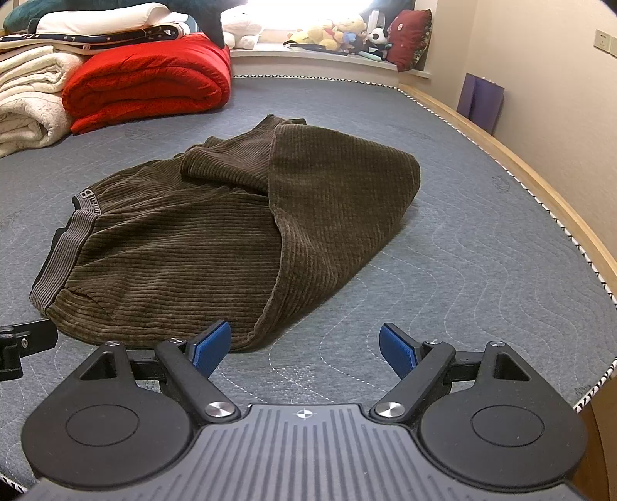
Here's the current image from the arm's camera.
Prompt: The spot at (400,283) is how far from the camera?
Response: Roughly 36.7 centimeters from the viewpoint.

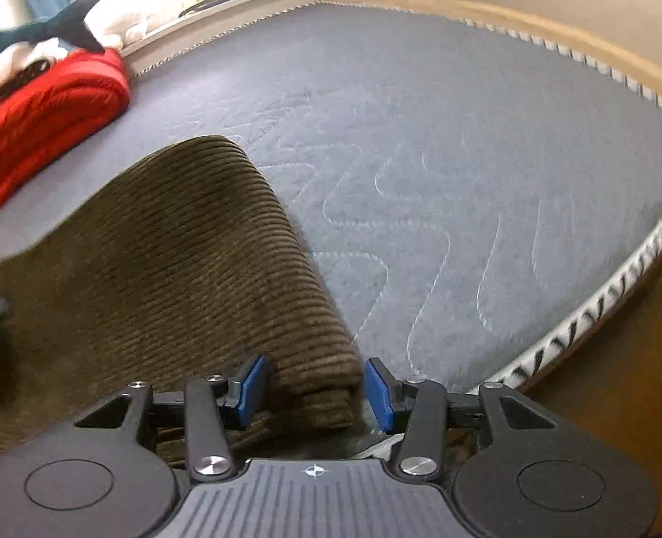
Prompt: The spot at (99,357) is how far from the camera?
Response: Roughly 17.7 centimeters from the viewpoint.

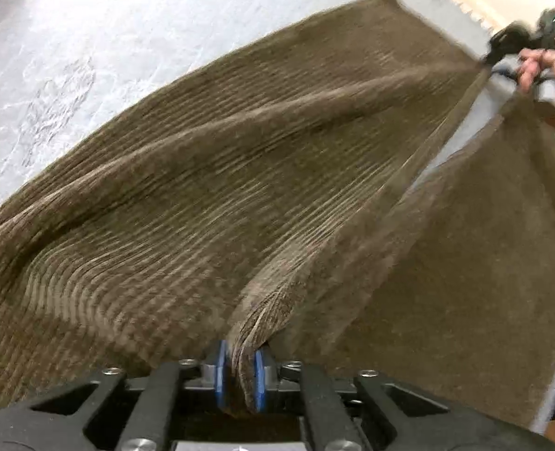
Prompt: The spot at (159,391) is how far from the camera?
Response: Roughly 7.9 centimeters from the viewpoint.

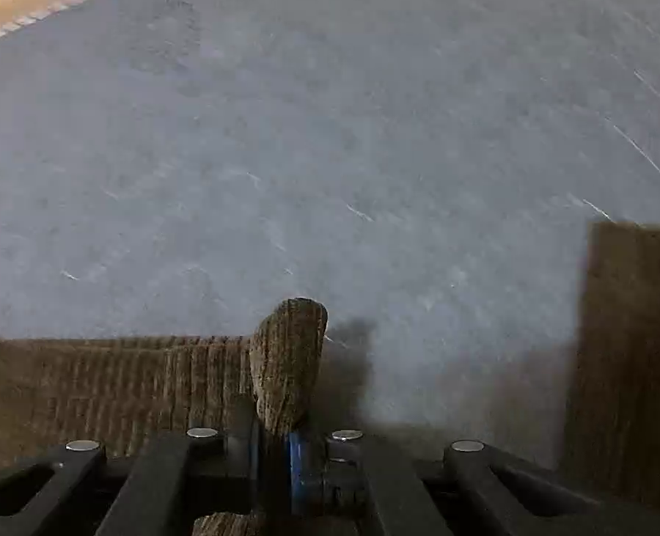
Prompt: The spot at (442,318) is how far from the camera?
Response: Roughly 14.6 centimeters from the viewpoint.

